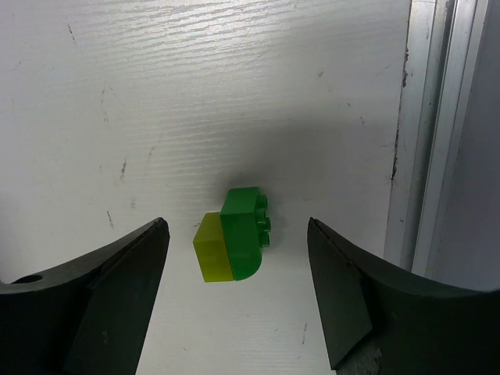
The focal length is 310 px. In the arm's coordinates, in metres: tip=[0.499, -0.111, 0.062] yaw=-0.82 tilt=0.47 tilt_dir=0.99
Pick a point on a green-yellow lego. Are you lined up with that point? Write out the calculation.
Green-yellow lego: pixel (208, 242)
Spot straight below the gripper: (243, 206)
Error right in the image ≈ -0.019 m
Error up in the image ≈ -0.023 m
Image right, in the arm's axes = (cos(yaw), sin(yaw)) = (cos(-0.82), sin(-0.82)) = (0.682, -0.731)
Image up, in the arm's axes = (-sin(yaw), cos(yaw)) = (0.731, 0.682)
Move = error right × image right + error up × image up = -0.019 × (0.682, -0.731) + (-0.023) × (0.731, 0.682) = (-0.030, -0.002) m
Target = tip + move = (0.499, -0.111) + (-0.030, -0.002) = (0.469, -0.113) m
Distance to move = √((-0.030)² + (-0.002)²) = 0.030 m
Lined up (within 0.02 m)? 0.030 ≥ 0.02, so no
